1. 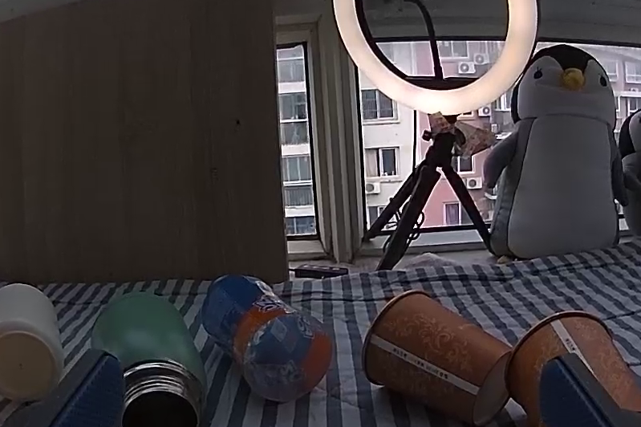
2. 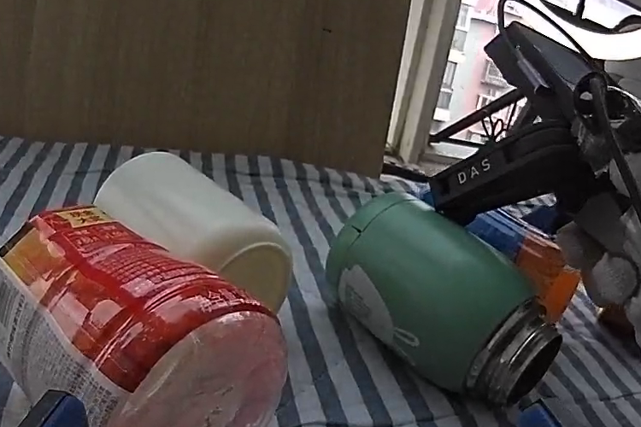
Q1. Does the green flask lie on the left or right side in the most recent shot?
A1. right

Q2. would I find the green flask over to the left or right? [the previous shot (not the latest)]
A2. left

